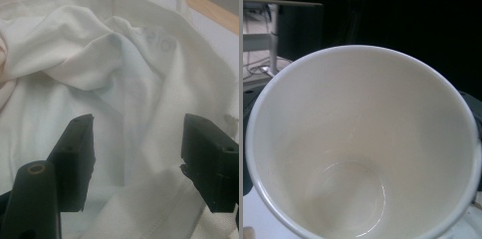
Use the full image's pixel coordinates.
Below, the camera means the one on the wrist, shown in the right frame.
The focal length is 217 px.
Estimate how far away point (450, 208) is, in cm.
7.1
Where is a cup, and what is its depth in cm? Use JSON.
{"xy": [360, 144], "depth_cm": 13.2}
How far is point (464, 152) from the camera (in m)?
0.079
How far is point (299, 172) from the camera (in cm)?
11.3
